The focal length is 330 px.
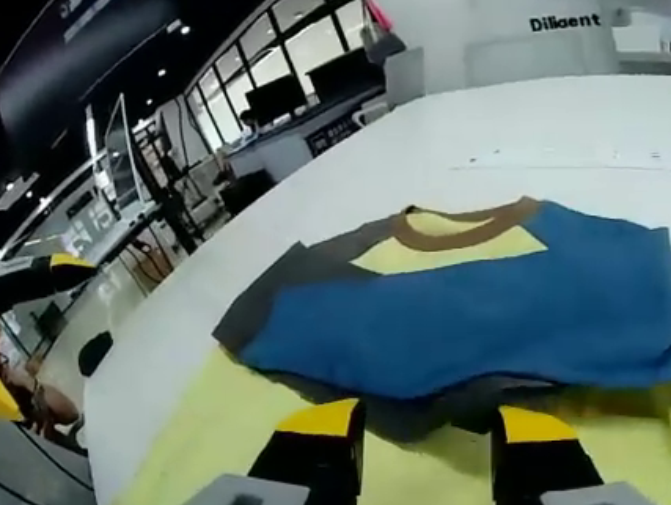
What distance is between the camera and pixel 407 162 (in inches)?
19.11

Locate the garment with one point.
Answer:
[495, 294]

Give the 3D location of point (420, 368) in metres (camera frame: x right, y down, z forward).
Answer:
(0.045, 0.065, 0.171)

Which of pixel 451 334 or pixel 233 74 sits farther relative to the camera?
pixel 233 74

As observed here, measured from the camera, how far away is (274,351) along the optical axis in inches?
9.62

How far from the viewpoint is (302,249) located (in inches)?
14.57

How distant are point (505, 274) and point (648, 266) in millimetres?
98

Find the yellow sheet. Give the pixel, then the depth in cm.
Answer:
[621, 452], 8.0 cm

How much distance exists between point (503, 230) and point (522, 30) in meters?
2.49

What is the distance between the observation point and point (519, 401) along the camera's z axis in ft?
0.41

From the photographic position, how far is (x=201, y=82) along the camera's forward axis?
5372 millimetres

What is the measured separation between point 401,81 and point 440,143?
1.86 metres

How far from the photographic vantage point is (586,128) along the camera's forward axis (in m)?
0.33

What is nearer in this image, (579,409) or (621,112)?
(579,409)

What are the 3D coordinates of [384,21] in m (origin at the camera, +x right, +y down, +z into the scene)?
(0.261, -1.808, 2.130)

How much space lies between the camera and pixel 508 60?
85.1 centimetres

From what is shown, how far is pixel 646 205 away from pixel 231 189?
9.228 ft

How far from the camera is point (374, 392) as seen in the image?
0.17 meters

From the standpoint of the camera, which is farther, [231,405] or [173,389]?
[173,389]
